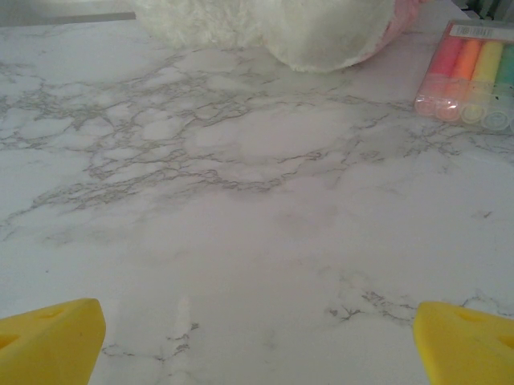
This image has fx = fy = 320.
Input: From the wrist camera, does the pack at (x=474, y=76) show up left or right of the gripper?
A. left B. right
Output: B. right
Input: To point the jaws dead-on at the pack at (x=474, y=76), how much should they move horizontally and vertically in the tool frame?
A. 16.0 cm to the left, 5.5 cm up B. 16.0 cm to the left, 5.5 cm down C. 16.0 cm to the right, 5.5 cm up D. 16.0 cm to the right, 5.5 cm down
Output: C. 16.0 cm to the right, 5.5 cm up
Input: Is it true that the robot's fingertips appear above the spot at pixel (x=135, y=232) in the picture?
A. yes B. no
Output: B. no
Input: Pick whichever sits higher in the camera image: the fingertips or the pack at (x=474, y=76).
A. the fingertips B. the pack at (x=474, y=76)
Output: B. the pack at (x=474, y=76)
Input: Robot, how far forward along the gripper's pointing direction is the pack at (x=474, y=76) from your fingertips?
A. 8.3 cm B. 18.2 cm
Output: B. 18.2 cm
